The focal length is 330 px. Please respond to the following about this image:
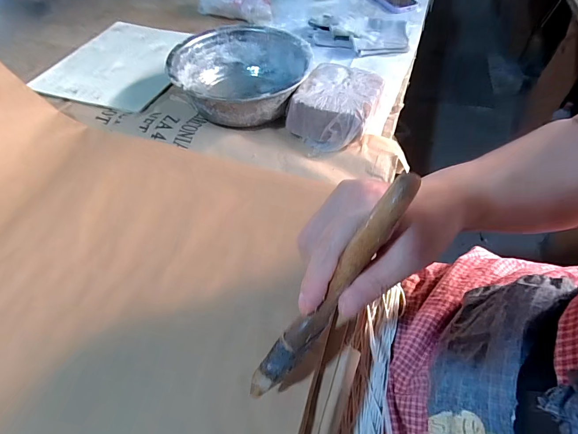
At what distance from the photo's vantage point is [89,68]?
0.64 meters

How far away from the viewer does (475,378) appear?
27.6cm

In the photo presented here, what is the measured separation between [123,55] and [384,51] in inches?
20.82

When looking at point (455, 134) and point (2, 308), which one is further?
point (455, 134)

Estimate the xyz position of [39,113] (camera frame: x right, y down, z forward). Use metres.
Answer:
(-0.362, -0.150, 0.480)

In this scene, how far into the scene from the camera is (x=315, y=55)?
0.69 m

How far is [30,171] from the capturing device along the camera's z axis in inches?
16.54

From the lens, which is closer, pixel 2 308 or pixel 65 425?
pixel 65 425

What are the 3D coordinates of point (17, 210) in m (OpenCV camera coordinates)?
(-0.316, -0.008, 0.385)

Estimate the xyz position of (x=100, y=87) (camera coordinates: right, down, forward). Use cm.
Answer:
(-34.6, -23.9, 60.9)

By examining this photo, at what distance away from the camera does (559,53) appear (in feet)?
3.87

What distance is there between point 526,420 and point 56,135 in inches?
23.72

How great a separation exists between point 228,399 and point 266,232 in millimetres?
169

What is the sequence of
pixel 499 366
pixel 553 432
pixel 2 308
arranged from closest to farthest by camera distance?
pixel 553 432 < pixel 499 366 < pixel 2 308

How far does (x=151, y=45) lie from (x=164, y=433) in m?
0.71

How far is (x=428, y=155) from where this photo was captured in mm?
1636

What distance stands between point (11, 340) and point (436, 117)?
185.0cm

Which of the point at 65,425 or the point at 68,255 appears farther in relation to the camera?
the point at 68,255

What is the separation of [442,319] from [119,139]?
1.555 feet

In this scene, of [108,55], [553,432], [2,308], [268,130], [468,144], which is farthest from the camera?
[468,144]

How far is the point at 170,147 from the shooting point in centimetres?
45.7

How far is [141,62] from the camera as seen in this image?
2.164ft

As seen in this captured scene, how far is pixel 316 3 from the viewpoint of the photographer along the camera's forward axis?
2.673 ft
